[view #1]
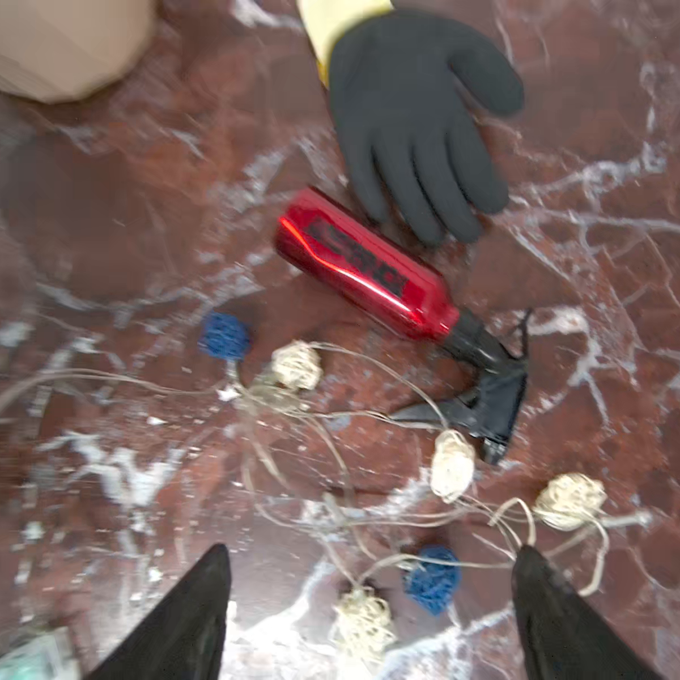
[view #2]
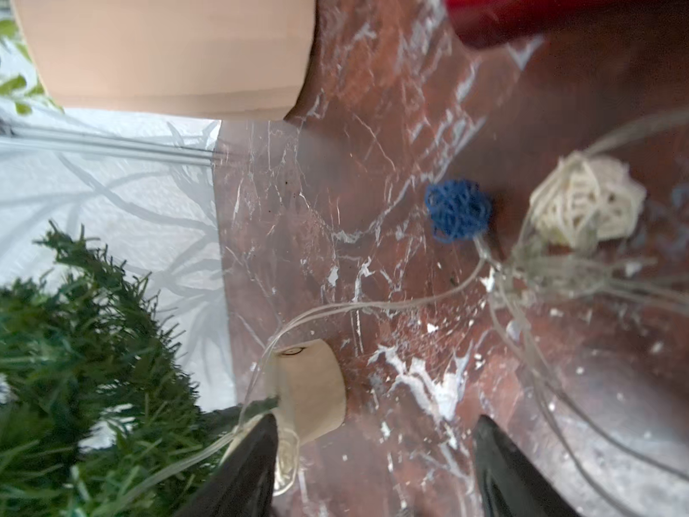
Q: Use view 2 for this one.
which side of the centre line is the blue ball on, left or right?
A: right
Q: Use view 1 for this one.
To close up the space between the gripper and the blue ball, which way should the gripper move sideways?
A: left
